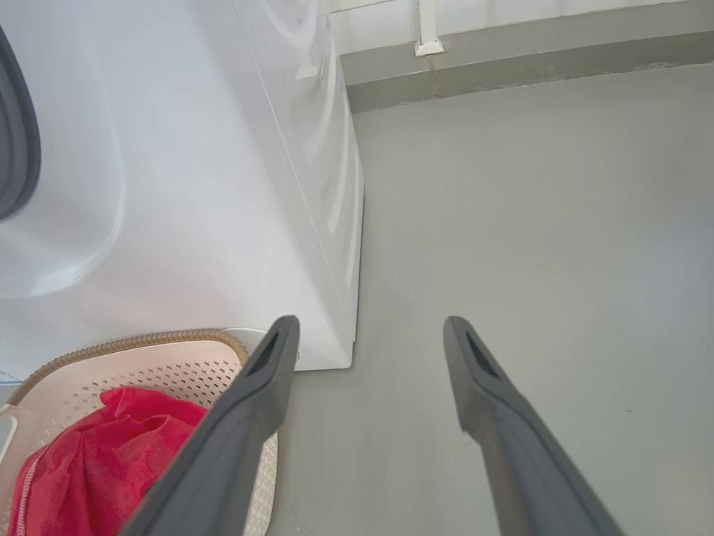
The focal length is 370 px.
closest between the basket at (129, 350) and the point at (372, 50) = basket at (129, 350)
est. distance the grey skirting at (552, 68) to the point at (504, 148) (metres) = 0.327
the grey skirting at (552, 68) depth estimate (metres) = 0.853
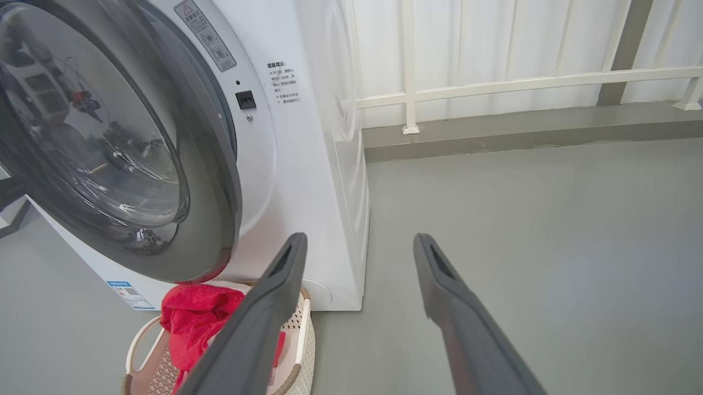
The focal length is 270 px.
closest between the white railing at (494, 86) and the door at (215, 219) = door
est. distance the door at (215, 219) to the white railing at (494, 86) (metres) = 1.177
the point at (215, 128) depth estimate (metres) = 0.252
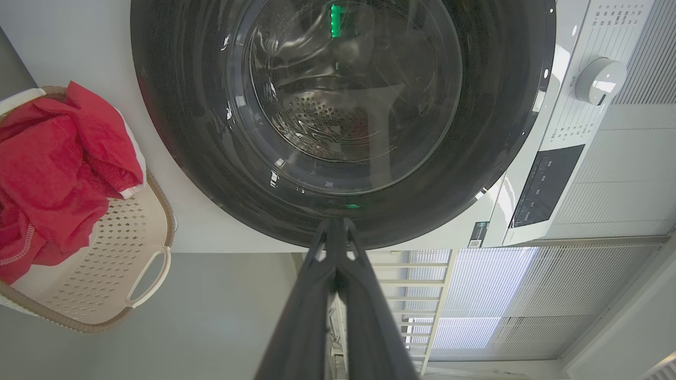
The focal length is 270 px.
closest between the point at (501, 89) and the point at (414, 213) = point at (501, 89)
est. distance the round white knob at (601, 79) to the point at (501, 89) (metres) = 0.141
the round white knob at (601, 79) depth estimate (metres) = 0.302
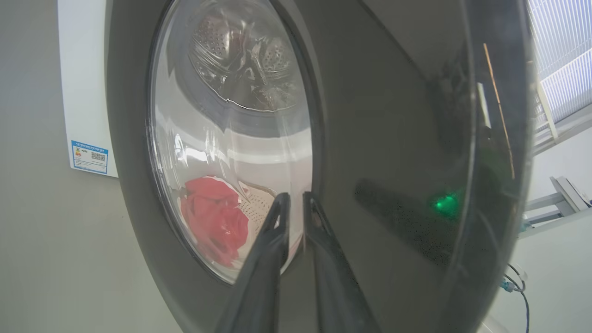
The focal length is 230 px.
est. distance the point at (101, 311) to the point at (80, 225) (metres) = 0.202
the point at (97, 250) depth estimate (metres) = 0.498
